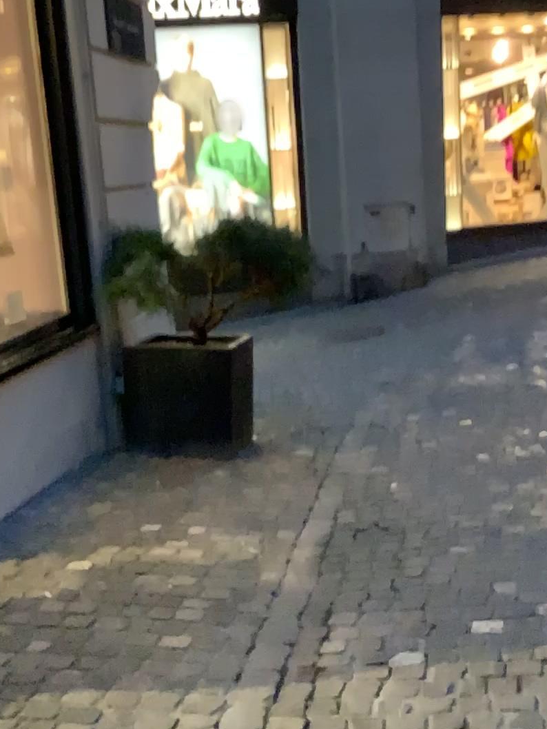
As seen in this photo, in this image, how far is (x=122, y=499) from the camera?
4.92 meters

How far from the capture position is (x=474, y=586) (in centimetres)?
363

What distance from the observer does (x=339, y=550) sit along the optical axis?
13.7 ft

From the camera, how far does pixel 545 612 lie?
10.9 ft

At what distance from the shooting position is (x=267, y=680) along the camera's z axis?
10.2 feet

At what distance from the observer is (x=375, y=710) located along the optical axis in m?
2.84

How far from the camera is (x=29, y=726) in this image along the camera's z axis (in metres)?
2.85

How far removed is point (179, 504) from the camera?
485cm
